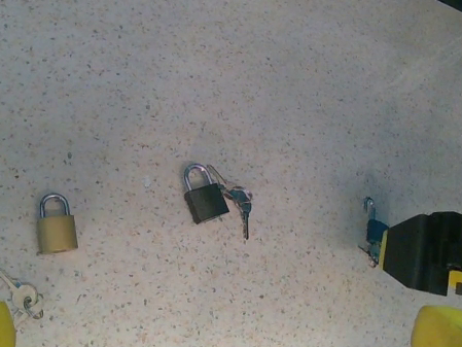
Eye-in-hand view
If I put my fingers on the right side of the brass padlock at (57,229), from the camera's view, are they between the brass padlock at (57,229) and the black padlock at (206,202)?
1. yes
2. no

1

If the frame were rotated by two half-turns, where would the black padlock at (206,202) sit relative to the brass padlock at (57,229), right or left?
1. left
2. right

2

